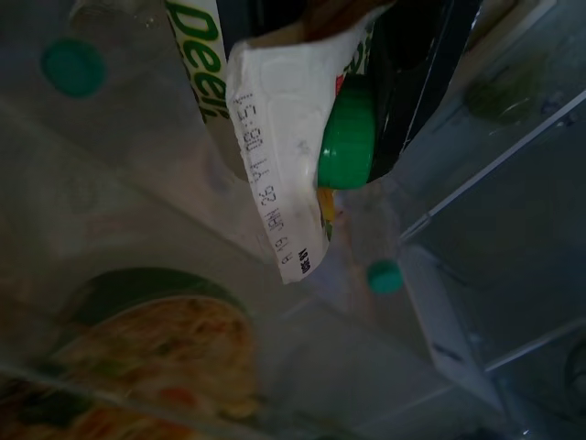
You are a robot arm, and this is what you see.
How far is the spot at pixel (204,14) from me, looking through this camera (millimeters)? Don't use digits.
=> sixty-five millimetres
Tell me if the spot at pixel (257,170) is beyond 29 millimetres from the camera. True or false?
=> true
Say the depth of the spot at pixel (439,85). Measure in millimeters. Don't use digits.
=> sixty-eight millimetres
